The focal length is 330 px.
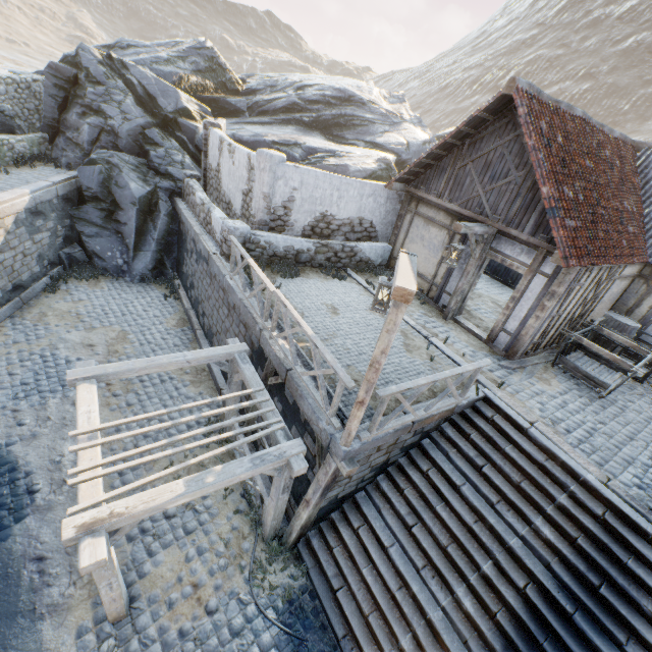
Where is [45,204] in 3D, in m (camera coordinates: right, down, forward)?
(-10.39, -4.51, 12.07)

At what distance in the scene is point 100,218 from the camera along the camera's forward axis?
13.8 meters

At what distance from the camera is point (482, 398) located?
7.54 metres

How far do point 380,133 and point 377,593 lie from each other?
2364 centimetres

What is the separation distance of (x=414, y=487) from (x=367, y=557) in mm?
1640

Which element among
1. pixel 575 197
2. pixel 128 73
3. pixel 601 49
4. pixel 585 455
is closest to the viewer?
pixel 585 455

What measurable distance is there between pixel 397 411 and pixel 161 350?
8.74 m

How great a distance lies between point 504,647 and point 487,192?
9456mm

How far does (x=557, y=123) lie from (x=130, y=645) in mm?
13806

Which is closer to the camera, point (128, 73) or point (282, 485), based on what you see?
point (282, 485)

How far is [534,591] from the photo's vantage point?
541 centimetres

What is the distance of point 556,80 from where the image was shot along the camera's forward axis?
75000 millimetres

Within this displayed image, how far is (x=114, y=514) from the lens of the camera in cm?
407

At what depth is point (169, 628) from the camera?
556cm

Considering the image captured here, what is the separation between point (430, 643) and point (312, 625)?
6.84 ft

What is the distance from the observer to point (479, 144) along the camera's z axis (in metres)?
8.70

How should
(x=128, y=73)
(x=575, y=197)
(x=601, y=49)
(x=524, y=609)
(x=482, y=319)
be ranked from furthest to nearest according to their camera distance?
(x=601, y=49)
(x=128, y=73)
(x=482, y=319)
(x=575, y=197)
(x=524, y=609)

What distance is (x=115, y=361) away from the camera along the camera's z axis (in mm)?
10227

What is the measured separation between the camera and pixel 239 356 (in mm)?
7137

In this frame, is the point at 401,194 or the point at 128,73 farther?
the point at 128,73

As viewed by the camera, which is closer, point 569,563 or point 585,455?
point 569,563

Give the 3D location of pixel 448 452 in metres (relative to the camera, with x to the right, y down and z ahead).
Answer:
(2.64, 2.73, 7.01)

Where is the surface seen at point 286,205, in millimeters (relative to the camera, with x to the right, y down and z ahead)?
(-1245, -3833, 10352)
